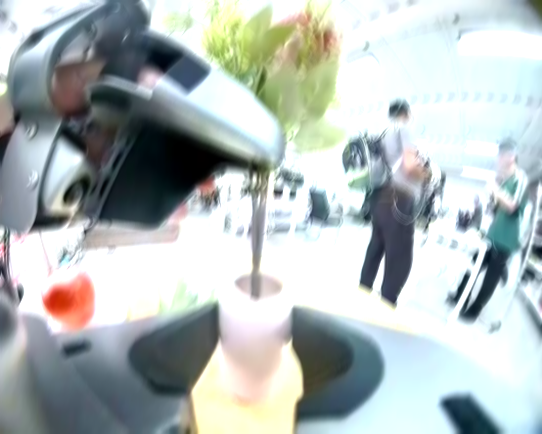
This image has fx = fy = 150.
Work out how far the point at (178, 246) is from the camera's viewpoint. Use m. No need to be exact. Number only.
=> 2.2
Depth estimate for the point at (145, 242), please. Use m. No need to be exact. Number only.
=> 2.2
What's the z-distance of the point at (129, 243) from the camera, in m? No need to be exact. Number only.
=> 2.0
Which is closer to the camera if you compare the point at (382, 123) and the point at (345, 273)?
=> point at (345, 273)
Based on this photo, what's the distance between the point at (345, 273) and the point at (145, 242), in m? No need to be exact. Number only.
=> 3.1
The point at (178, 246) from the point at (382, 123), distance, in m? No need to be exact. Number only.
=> 5.0
